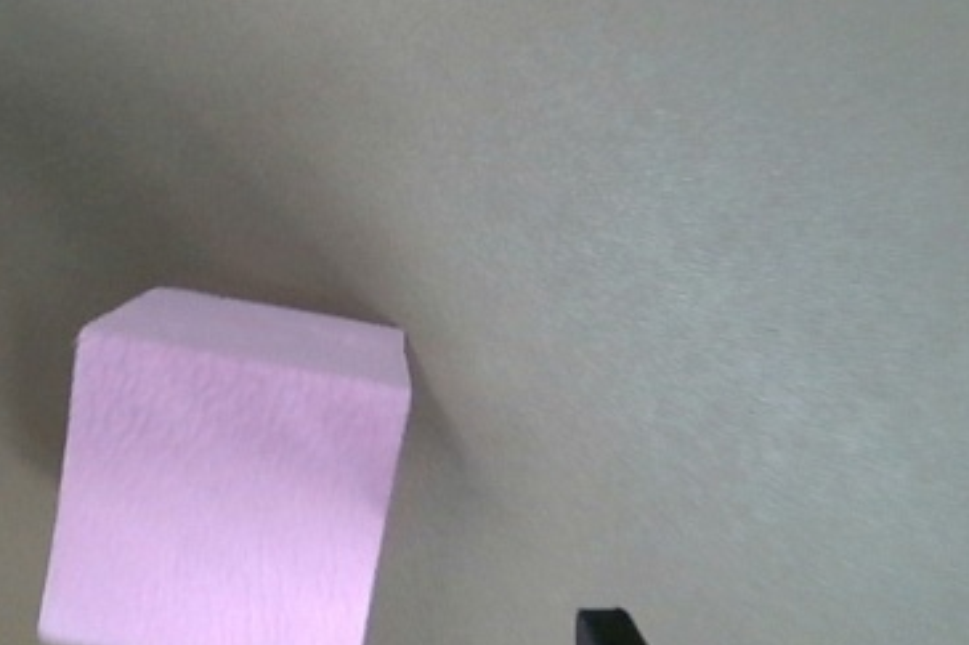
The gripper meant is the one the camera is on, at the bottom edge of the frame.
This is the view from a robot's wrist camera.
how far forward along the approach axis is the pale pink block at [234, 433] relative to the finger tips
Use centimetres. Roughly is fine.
About 2 centimetres.

